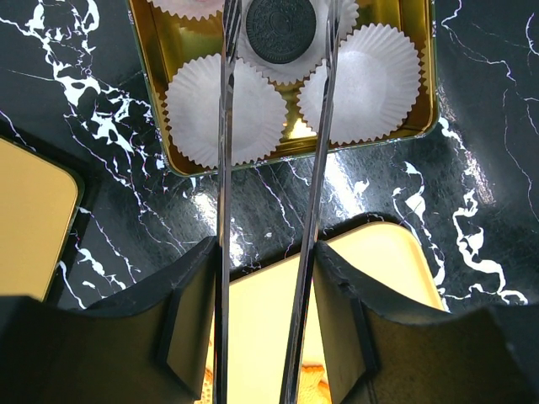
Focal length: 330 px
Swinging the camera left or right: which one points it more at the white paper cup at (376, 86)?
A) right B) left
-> A
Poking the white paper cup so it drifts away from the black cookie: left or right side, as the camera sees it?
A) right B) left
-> B
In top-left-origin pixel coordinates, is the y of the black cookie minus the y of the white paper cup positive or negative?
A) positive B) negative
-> B
